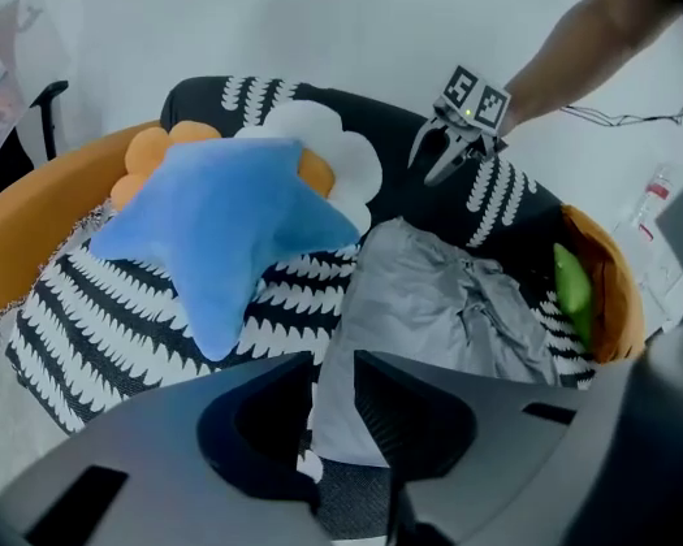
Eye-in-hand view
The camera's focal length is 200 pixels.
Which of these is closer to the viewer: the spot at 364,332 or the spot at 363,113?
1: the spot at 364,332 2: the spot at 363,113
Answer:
1
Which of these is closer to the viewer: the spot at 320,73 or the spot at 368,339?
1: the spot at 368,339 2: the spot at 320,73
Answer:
1
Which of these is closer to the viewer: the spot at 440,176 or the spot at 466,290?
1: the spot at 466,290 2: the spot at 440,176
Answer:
2
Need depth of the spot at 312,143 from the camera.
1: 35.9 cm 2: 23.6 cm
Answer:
1
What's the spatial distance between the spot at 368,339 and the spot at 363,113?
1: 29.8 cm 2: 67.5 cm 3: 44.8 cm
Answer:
3
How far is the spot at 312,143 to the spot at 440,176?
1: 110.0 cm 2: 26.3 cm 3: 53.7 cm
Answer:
2
